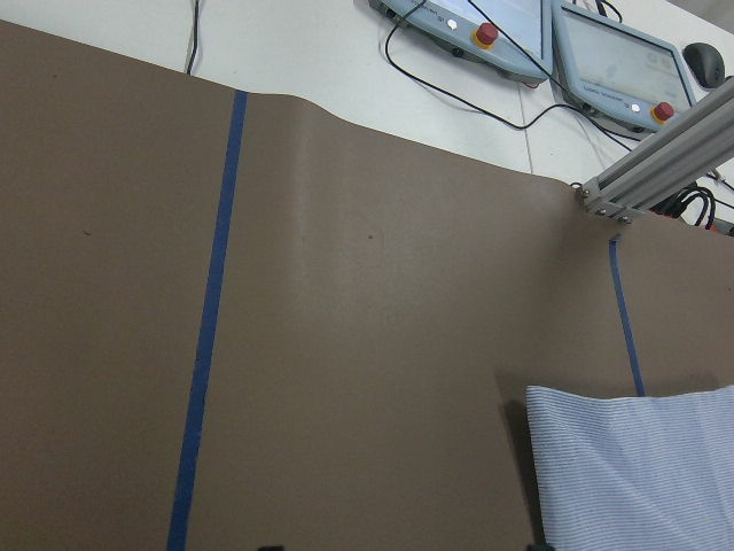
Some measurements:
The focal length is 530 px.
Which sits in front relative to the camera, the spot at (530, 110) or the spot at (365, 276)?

The spot at (365, 276).

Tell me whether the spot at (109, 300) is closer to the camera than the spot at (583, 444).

Yes.

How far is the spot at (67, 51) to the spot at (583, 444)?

Approx. 50.8 cm.

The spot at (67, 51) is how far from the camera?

Approx. 40.5 cm.

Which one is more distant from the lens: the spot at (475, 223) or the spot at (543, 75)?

The spot at (543, 75).

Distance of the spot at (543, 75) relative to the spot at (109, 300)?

Approx. 68.8 cm.

